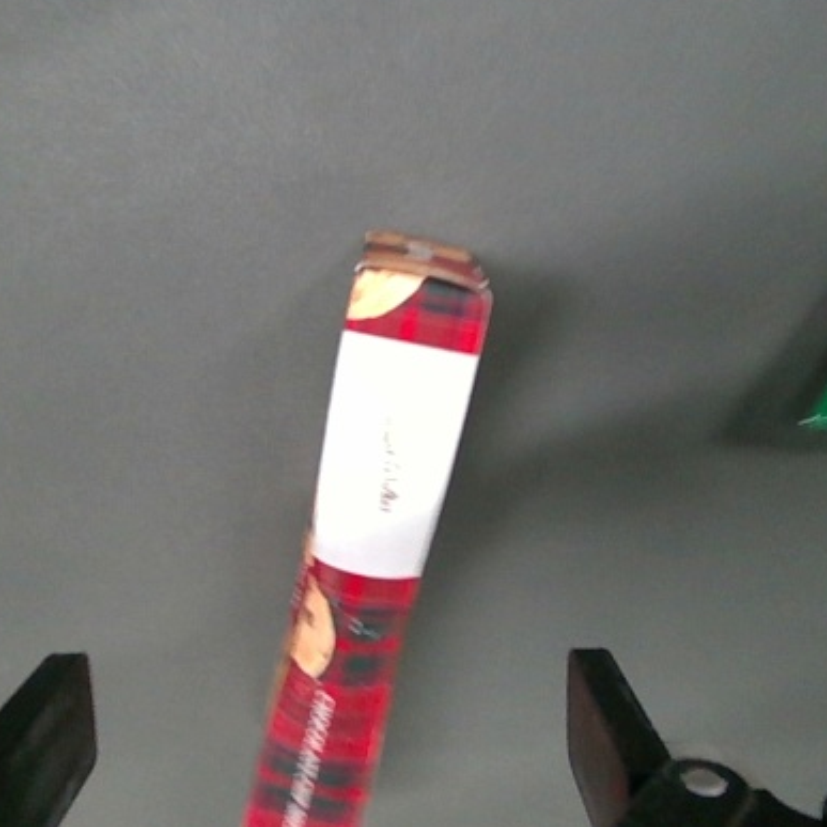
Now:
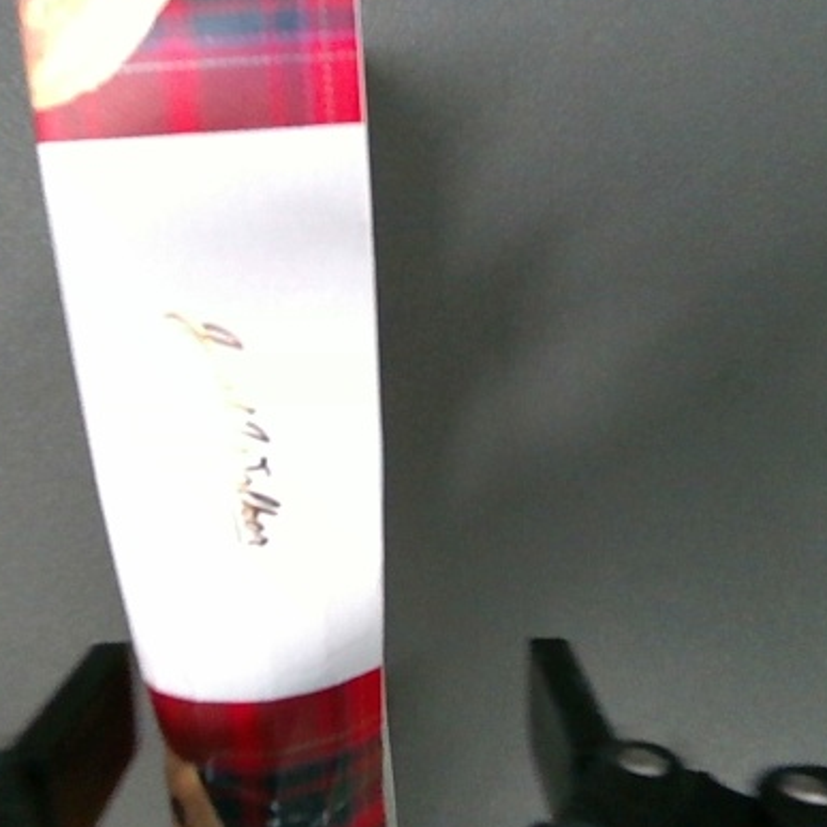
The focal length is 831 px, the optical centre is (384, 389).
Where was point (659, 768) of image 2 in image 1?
on the gripper
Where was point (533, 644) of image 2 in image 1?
on the gripper
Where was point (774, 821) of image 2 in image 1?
on the gripper
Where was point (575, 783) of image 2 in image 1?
on the gripper
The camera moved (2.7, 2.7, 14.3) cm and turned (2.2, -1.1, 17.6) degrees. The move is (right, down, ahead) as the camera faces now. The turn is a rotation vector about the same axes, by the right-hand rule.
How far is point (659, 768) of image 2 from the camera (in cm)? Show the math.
In image 1: it moves with the camera, so can't triangulate
Estimated depth ≈ 10.5 cm
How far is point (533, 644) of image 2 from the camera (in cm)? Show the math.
In image 1: it moves with the camera, so can't triangulate
Estimated depth ≈ 14.7 cm
